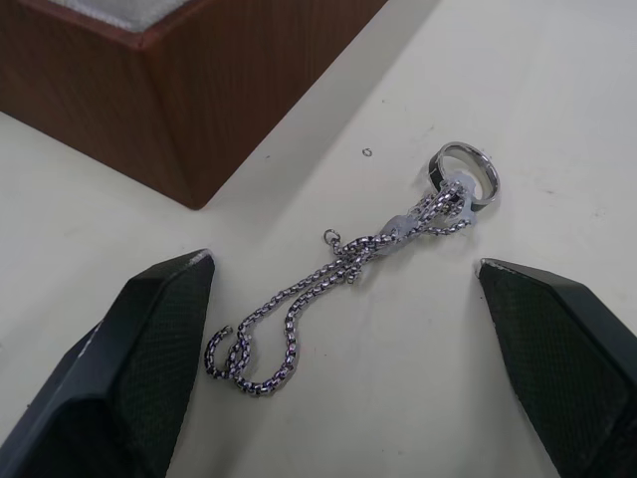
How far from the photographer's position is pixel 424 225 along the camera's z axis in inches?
4.03

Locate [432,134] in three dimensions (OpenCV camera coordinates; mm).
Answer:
(38, -35, 131)

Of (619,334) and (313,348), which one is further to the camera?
(313,348)

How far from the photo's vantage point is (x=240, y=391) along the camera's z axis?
0.085 meters

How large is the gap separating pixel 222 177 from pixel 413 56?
0.096 meters

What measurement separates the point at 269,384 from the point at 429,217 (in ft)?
0.188

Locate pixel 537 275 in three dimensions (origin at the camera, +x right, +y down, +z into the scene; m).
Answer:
(0.048, 0.008, 0.084)

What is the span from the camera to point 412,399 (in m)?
0.085

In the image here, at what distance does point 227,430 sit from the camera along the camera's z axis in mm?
80

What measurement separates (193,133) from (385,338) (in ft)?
0.220

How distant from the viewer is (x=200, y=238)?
104 mm

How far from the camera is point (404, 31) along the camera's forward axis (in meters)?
0.165

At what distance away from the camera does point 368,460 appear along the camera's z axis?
0.078 meters

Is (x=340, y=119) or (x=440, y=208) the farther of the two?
(x=340, y=119)

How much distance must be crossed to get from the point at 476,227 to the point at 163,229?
8.8 centimetres

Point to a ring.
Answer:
(465, 171)

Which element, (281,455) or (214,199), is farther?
(214,199)

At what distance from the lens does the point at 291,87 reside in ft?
0.418
